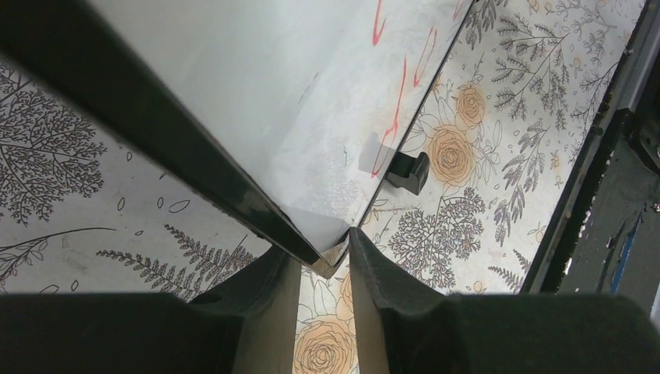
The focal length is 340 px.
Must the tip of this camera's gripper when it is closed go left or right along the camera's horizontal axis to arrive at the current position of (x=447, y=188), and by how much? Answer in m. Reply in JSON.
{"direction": "right", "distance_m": 0.079}

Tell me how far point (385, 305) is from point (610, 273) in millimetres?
323

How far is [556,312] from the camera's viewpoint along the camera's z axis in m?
0.033

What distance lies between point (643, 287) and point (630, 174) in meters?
0.103

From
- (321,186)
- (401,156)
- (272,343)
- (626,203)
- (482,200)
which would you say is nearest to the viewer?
(272,343)

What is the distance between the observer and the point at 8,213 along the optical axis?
0.426ft

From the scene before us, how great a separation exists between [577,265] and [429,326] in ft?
0.972

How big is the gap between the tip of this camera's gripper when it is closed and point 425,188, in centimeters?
9.1

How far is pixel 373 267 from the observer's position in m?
0.095

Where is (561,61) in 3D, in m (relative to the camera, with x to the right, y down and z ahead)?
(0.194, -0.109, 0.280)

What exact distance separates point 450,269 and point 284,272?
0.513 ft

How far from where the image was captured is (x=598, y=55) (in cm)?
30.4

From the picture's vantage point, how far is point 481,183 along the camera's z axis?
0.764 feet

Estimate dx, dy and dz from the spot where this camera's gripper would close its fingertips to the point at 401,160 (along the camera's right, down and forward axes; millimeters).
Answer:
(39, -34, 28)

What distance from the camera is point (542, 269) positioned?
0.255 metres

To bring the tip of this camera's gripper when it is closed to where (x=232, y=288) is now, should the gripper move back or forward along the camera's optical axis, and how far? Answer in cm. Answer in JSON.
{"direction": "back", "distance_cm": 7.1}

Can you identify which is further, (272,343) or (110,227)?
(110,227)

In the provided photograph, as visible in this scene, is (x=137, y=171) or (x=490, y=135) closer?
(x=137, y=171)

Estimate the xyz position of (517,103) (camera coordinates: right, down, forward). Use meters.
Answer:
(0.143, -0.067, 0.254)

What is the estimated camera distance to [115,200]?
0.145 m

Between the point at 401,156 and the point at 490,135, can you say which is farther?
the point at 490,135

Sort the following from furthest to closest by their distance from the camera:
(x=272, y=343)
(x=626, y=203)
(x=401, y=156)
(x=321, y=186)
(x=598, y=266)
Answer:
1. (x=626, y=203)
2. (x=598, y=266)
3. (x=401, y=156)
4. (x=321, y=186)
5. (x=272, y=343)

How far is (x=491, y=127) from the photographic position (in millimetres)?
241

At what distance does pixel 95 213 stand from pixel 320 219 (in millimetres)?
102

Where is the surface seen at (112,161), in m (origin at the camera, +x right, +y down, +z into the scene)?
(-0.096, -0.013, 0.145)

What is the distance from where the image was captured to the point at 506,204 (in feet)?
0.792

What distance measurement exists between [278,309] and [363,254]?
37 millimetres
